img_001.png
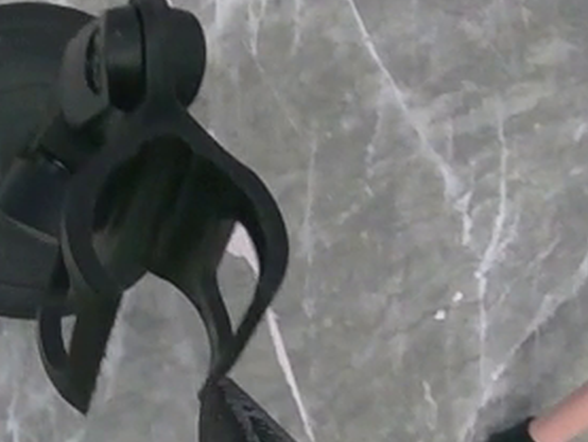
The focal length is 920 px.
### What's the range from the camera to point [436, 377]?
0.389 m

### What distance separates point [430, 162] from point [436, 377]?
0.088 m

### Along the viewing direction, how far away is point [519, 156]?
0.409 m

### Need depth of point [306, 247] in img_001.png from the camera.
0.372 m

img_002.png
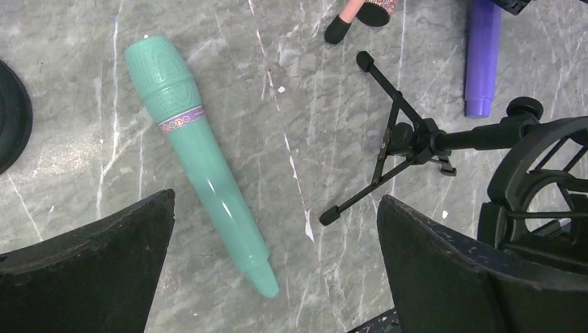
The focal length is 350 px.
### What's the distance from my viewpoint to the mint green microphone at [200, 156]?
0.274 m

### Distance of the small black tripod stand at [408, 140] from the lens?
0.301 m

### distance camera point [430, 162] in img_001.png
0.394 m

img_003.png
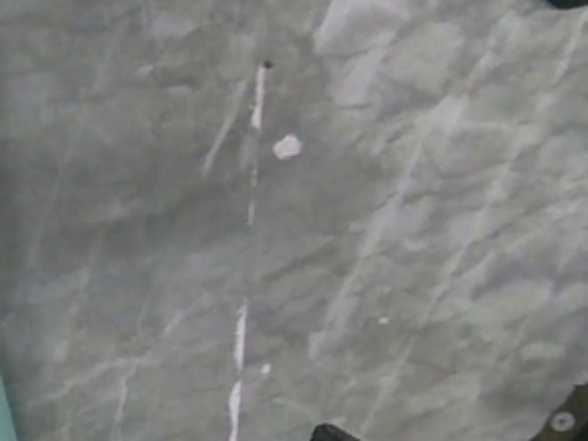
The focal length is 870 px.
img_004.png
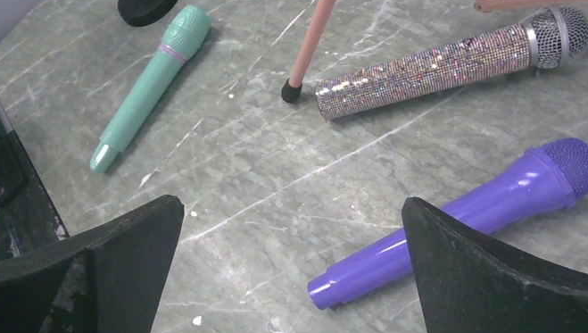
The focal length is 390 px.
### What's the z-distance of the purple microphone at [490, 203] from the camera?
0.278 m

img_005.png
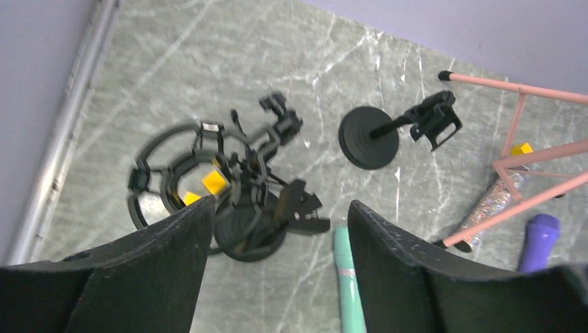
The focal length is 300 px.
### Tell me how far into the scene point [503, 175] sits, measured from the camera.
0.508 m

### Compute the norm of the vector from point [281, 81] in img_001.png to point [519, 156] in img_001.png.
0.108 m

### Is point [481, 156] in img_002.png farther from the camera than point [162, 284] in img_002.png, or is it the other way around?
Point [481, 156] in img_002.png

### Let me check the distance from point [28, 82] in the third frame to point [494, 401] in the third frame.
0.174 m

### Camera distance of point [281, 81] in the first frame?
0.372 m

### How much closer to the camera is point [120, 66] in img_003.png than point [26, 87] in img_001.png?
0.113 m

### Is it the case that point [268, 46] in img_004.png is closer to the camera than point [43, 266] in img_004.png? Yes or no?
No

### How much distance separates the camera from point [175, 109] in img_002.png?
0.260 m

